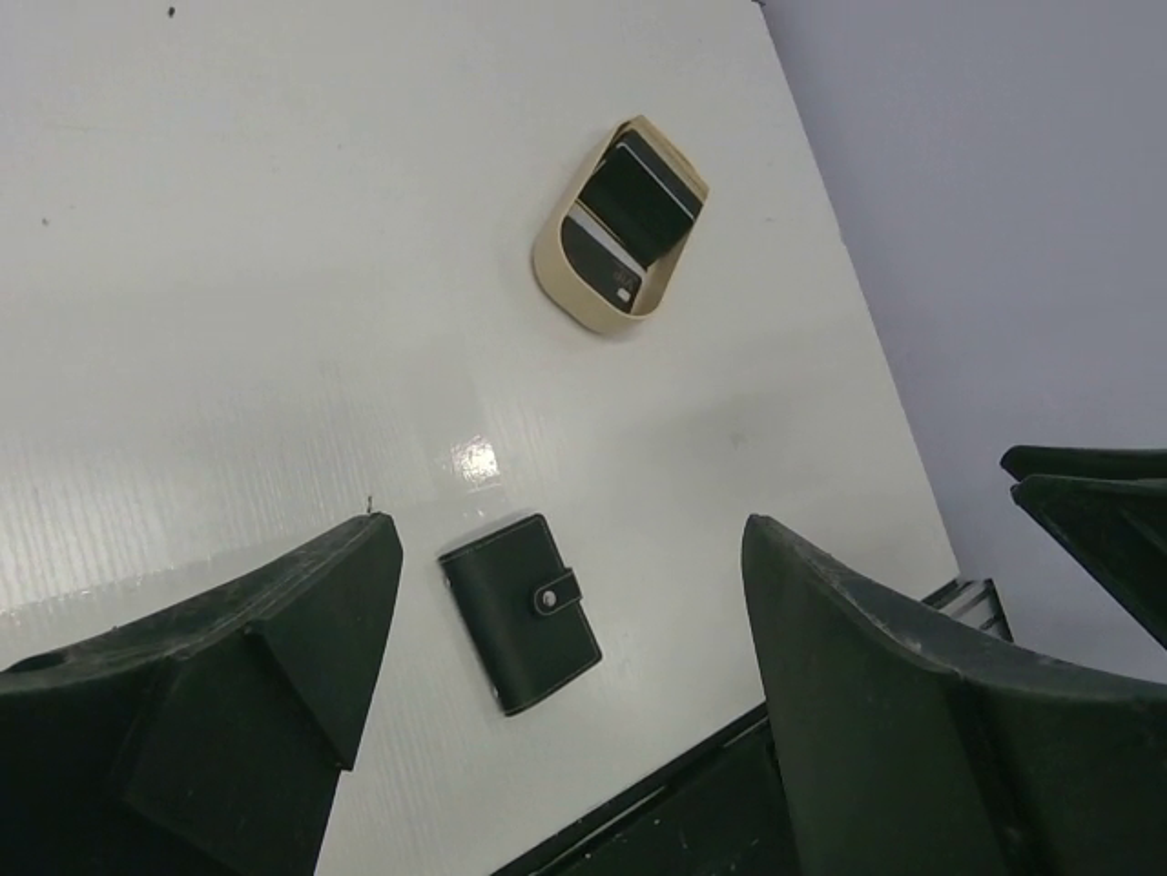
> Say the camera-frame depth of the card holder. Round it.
About 44 cm.
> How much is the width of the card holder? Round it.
About 8 cm.
